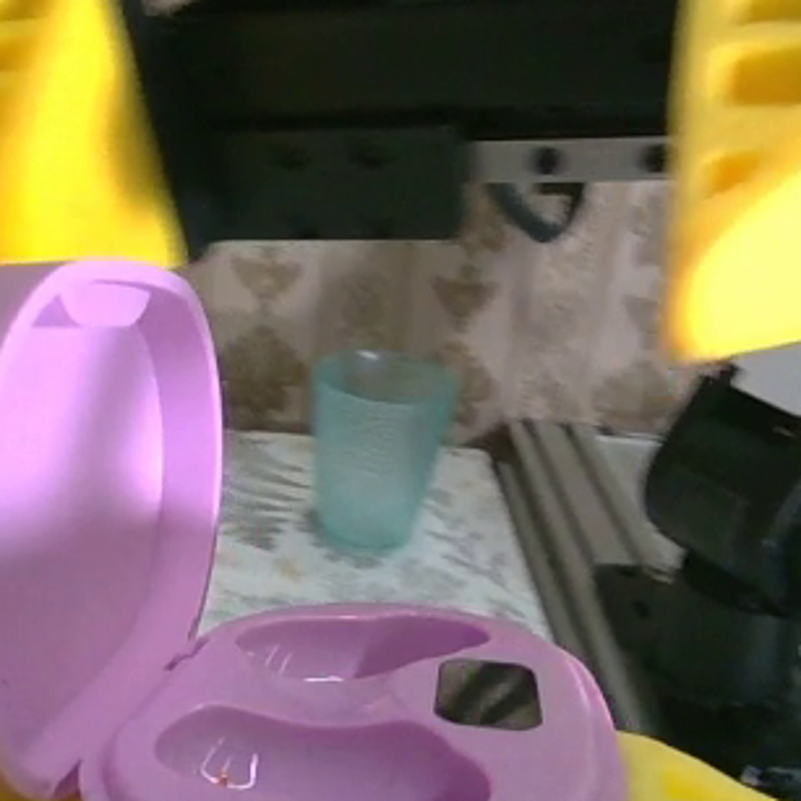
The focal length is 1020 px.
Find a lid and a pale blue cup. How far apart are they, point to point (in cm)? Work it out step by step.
Lid: pixel (40, 460), depth: about 8.3 cm
Pale blue cup: pixel (382, 405), depth: about 52.3 cm
Gap across the image: about 4.8 cm
Depth gap = 52.3 - 8.3 = 44.0 cm
Straight-line distance = sqrt(gap across the image^2 + depth gap^2) = sqrt(4.8^2 + 44.0^2) = 44.3 cm
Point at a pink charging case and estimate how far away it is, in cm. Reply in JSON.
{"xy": [40, 538], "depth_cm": 8.3}
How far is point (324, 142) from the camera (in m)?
0.188
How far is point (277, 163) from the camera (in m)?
0.194
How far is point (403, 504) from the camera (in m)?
0.561
